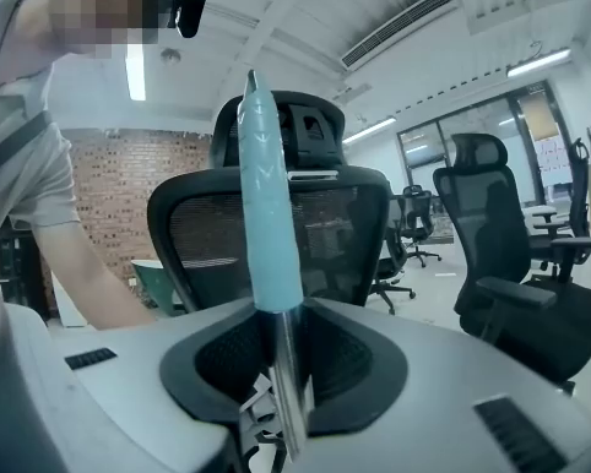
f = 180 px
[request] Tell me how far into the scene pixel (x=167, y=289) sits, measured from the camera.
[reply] Close to 1.66 m.
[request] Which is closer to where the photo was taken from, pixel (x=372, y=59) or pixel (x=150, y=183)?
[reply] It looks like pixel (x=372, y=59) is nearer.
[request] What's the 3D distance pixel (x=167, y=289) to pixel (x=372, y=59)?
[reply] It comes to 3.33 m.
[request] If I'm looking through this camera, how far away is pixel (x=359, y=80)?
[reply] Roughly 1.75 m from the viewpoint.
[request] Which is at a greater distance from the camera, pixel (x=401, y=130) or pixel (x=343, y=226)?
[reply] The farther one is pixel (x=401, y=130).
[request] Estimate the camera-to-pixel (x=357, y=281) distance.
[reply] Around 0.48 m.
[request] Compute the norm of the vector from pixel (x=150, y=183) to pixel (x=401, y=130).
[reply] ~4.90 m
